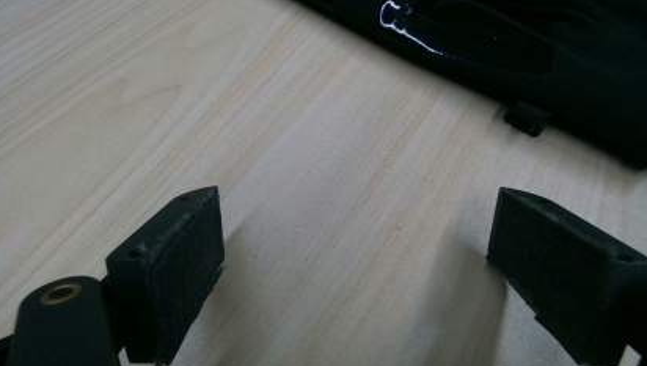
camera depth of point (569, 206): 0.112 m
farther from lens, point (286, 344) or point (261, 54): Point (261, 54)
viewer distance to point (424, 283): 0.100 m
